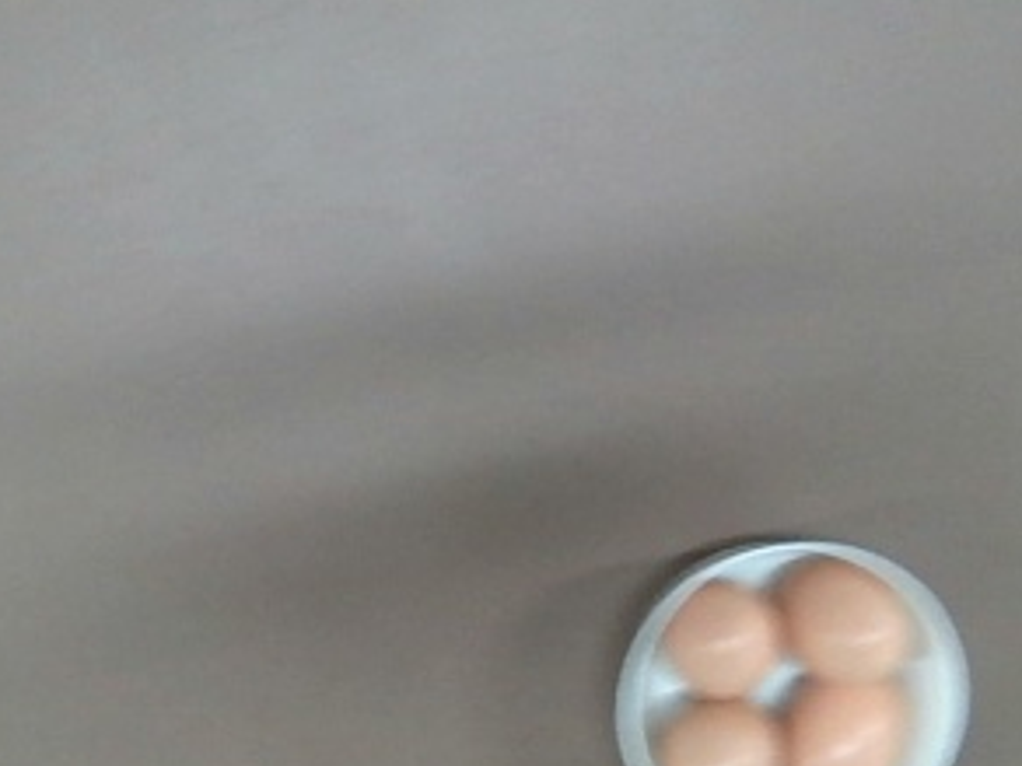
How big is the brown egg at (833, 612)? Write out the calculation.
Physical span: about 4.9 cm
Edges: (791, 570), (892, 671)
Span in the image = sqrt((892 - 791)^2 + (671 - 570)^2) = 143 px
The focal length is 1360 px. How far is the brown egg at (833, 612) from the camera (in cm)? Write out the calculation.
Distance = focal length * physical span / span in the image = 1360 * 4.9 / 143 = 46.6 cm
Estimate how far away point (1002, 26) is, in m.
0.494
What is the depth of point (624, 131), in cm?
49.7
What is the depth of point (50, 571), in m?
0.516
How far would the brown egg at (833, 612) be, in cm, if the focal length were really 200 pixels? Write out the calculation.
Distance = focal length * physical span / span in the image = 200 * 4.9 / 143 = 6.9 cm
